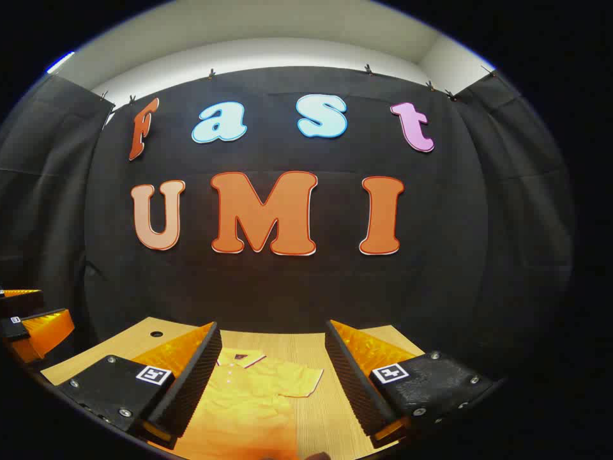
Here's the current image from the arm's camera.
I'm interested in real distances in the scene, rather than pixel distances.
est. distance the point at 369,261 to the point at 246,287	44.8cm.
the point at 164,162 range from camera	61.6cm.
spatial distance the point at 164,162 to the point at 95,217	44.3cm.
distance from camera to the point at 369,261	68.9cm.
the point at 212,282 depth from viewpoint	68.2cm.
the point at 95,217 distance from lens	53.1cm.
